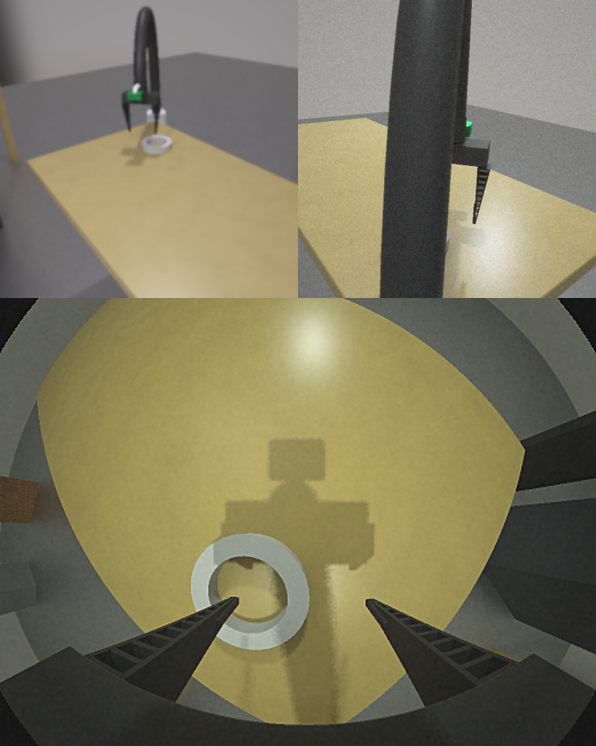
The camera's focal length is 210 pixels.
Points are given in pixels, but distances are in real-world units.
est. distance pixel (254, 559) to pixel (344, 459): 135 millimeters
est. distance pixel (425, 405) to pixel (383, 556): 194 millimeters
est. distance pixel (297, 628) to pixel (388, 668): 137 millimeters
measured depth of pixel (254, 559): 205 millimeters
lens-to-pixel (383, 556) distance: 203 millimeters
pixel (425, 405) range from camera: 204 millimeters
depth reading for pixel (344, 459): 205 millimeters
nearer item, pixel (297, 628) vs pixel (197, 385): pixel (297, 628)
